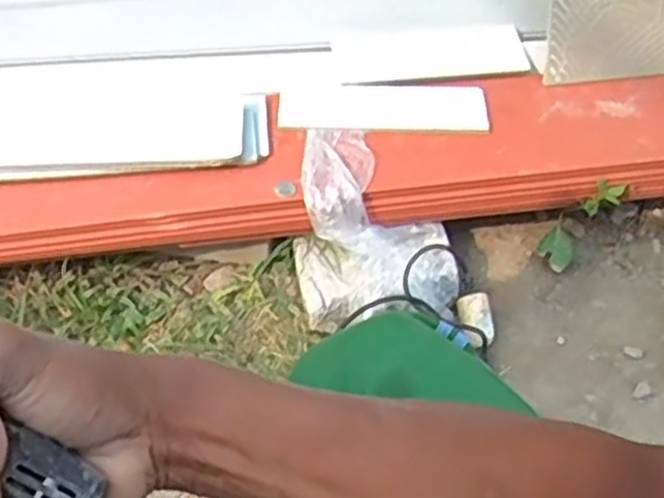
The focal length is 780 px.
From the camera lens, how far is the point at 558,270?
111.2cm

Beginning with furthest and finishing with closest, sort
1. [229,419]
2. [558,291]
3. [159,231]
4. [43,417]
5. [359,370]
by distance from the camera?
[558,291] > [159,231] > [359,370] > [229,419] > [43,417]

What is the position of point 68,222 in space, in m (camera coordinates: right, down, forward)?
(-0.322, -0.033, 0.977)

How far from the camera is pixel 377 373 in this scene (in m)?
0.489

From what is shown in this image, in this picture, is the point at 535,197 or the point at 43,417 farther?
the point at 535,197

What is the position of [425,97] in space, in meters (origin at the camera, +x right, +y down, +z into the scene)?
(0.138, -0.220, 1.128)

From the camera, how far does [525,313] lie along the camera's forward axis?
1071 millimetres

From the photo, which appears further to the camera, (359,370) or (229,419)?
(359,370)

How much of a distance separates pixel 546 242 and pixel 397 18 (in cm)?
41.2

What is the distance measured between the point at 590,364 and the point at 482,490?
0.705 meters

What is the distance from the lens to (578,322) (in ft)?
3.509

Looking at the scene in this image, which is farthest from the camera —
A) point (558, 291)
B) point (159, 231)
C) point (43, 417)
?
point (558, 291)

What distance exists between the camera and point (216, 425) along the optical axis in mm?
365

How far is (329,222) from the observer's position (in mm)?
970

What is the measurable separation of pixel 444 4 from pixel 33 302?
740mm

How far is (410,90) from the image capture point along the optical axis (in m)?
1.130

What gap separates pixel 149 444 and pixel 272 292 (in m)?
0.725

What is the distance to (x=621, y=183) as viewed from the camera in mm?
1046

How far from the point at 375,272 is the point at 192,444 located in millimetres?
637

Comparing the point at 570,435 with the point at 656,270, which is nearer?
the point at 570,435

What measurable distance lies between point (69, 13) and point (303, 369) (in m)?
0.884

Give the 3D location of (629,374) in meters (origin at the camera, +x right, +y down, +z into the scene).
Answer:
(0.388, 0.163, 1.002)

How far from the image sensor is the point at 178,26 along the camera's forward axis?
1.190 meters
